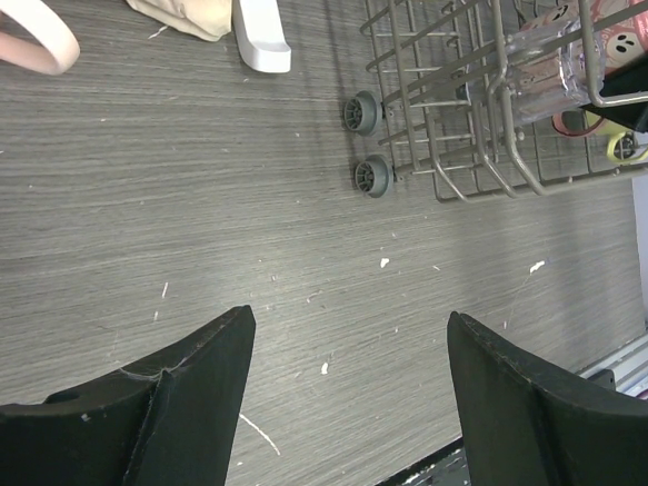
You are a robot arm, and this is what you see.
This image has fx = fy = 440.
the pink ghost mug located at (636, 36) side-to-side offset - 0.232 m to the right
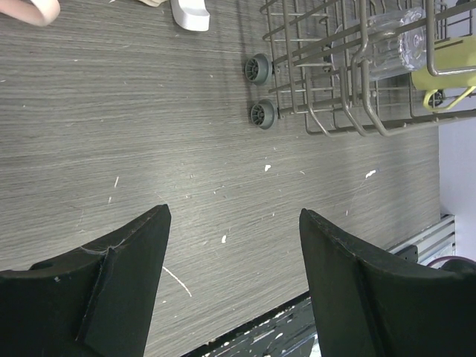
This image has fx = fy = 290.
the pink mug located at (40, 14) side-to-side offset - 0.122 m to the left
